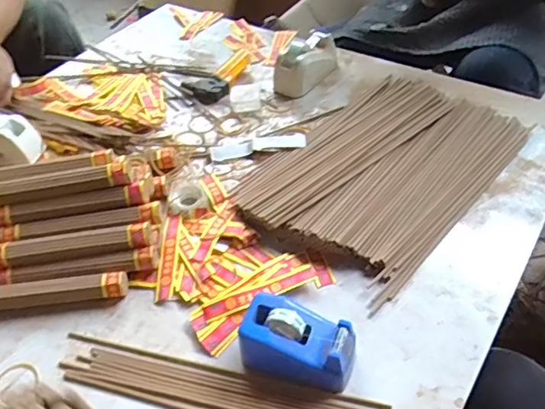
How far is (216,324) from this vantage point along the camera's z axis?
504mm

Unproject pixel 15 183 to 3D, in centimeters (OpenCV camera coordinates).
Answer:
(-28.1, -2.3, 56.3)

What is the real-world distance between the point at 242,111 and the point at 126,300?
0.340m

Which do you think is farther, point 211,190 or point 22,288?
point 211,190

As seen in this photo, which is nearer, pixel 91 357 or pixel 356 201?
pixel 91 357

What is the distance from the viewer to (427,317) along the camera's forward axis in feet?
1.630

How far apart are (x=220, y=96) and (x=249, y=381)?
459 mm

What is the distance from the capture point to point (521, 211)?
1.893ft

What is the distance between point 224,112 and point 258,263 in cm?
29.3

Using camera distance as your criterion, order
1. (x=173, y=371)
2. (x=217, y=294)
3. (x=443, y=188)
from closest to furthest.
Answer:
(x=173, y=371), (x=217, y=294), (x=443, y=188)

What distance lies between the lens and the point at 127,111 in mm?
765

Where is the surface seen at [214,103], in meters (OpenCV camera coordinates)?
(-0.087, -0.153, 0.780)

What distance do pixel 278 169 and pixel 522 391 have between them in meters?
0.358

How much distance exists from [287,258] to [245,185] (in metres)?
0.126

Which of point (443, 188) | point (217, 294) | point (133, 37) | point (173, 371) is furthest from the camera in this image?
point (133, 37)

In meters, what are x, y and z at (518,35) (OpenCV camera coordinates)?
(0.401, -0.275, 0.837)

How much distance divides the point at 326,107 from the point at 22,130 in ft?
1.399

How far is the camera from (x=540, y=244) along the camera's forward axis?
3.433 ft

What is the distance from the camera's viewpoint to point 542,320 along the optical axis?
93.9cm

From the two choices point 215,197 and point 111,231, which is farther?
point 215,197

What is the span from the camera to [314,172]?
615mm

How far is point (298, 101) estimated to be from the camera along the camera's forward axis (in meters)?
0.776

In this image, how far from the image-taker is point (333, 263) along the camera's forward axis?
0.553m
